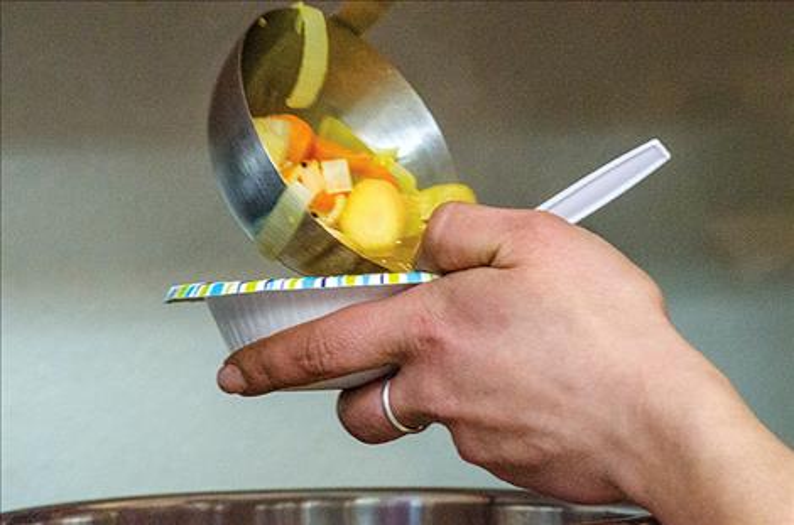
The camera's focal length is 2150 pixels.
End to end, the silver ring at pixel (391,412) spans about 1.8 cm.
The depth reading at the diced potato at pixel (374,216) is 82.2 cm.
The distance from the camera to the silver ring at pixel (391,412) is 77.3 cm.
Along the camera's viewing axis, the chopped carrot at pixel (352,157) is 87.0 cm out.
